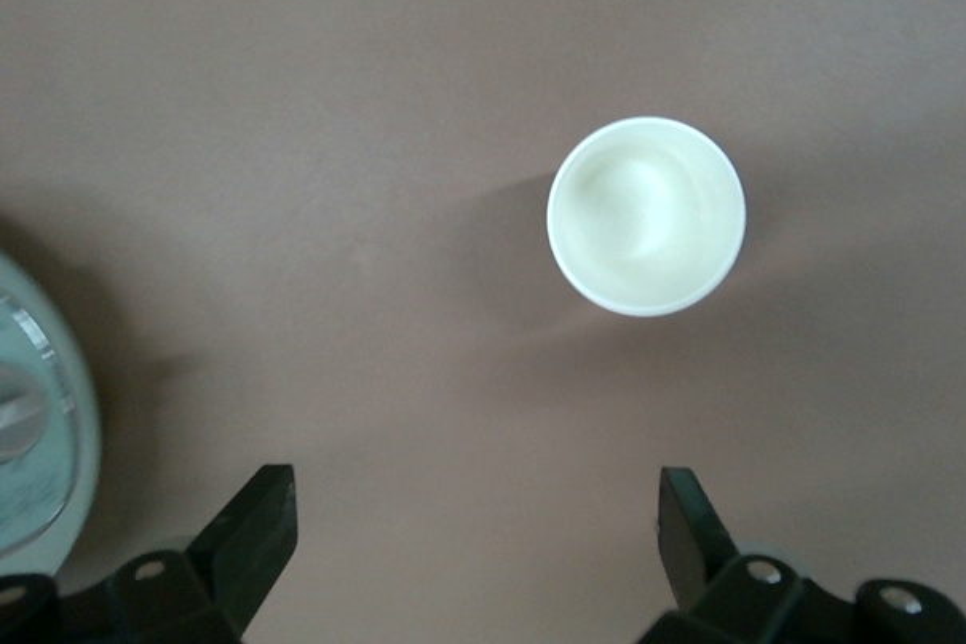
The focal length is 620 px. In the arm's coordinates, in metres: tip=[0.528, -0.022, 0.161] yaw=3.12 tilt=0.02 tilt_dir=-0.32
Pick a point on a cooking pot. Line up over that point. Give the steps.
Cooking pot: at (647, 218)
Going straight down, the gripper lands at: (503, 356)
Error right in the picture ≈ 0.076 m
Error up in the picture ≈ 0.074 m
Picture right, in the arm's axes = (cos(yaw), sin(yaw)) = (cos(3.12), sin(3.12)) = (-1.000, 0.022)
Picture up, in the arm's axes = (-sin(yaw), cos(yaw)) = (-0.022, -1.000)
Move = error right × picture right + error up × picture up = 0.076 × (-1.000, 0.022) + 0.074 × (-0.022, -1.000) = (-0.078, -0.072) m
Target = tip + move = (0.528, -0.022) + (-0.078, -0.072) = (0.450, -0.094) m
Length of the move = √((-0.078)² + (-0.072)²) = 0.106 m
Already lined up (within 0.02 m)? 0.106 ≥ 0.02, so no
